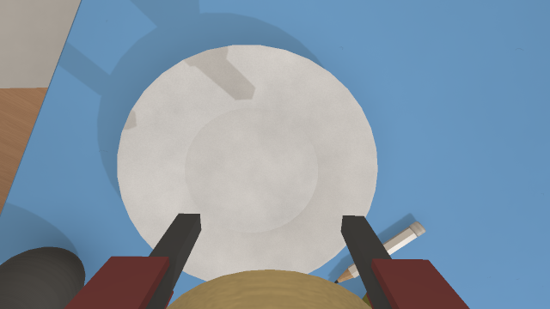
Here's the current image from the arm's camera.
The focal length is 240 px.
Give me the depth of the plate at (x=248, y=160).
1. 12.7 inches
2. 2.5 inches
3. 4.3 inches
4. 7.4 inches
4
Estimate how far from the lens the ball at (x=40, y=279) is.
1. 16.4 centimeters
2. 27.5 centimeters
1
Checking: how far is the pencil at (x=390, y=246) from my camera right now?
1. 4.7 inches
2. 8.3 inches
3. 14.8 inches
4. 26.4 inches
2
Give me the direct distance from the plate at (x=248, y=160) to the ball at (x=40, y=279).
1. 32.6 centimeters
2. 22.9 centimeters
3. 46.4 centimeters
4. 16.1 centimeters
4
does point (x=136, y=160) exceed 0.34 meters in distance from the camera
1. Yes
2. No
2
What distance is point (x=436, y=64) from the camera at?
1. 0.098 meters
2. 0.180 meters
2
